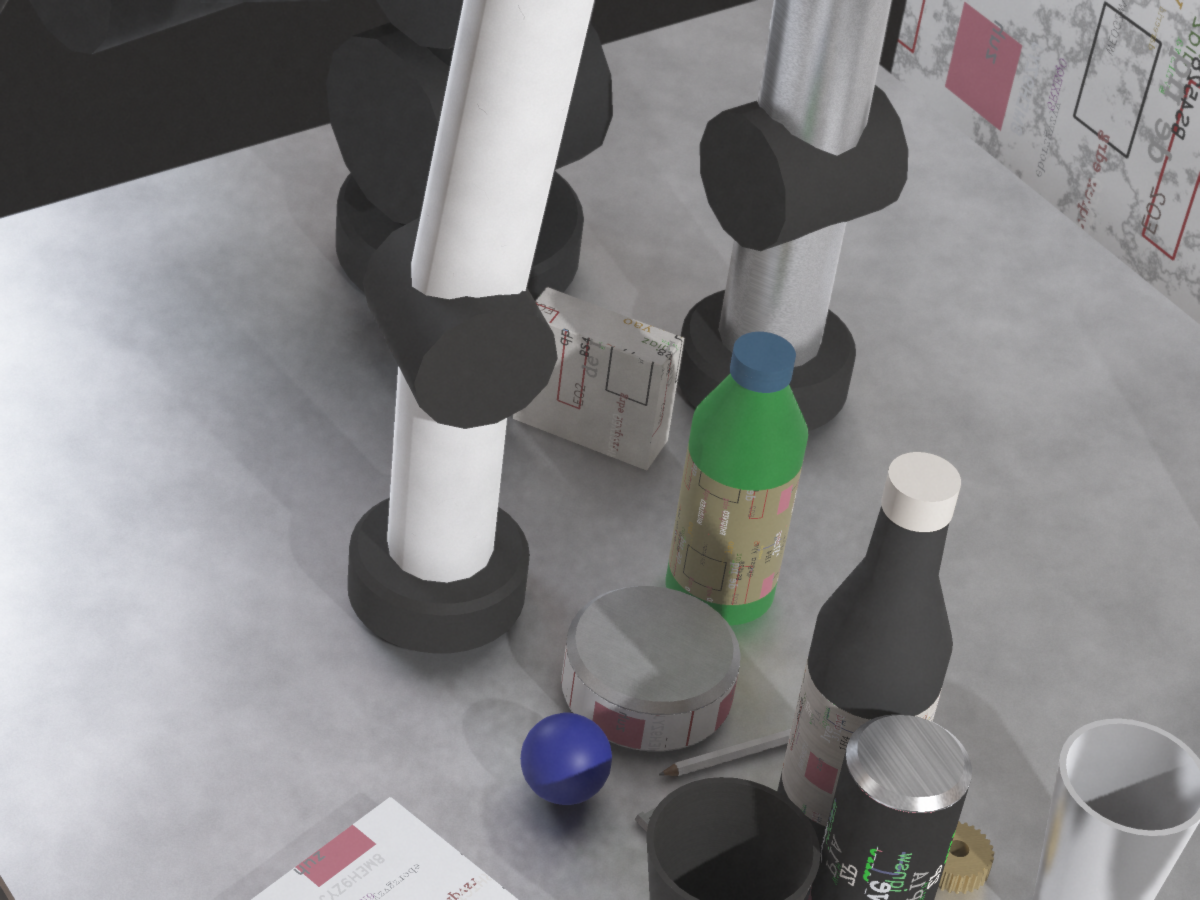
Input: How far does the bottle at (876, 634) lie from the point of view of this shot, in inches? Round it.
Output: 42 inches.
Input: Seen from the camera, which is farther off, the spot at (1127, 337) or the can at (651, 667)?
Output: The spot at (1127, 337).
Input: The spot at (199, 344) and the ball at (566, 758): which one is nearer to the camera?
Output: The ball at (566, 758).
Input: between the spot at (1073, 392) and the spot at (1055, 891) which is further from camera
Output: The spot at (1073, 392).
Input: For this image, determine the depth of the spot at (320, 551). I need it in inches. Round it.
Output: 51 inches.
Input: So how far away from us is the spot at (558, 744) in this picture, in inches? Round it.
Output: 45 inches.
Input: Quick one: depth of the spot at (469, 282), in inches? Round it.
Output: 44 inches.
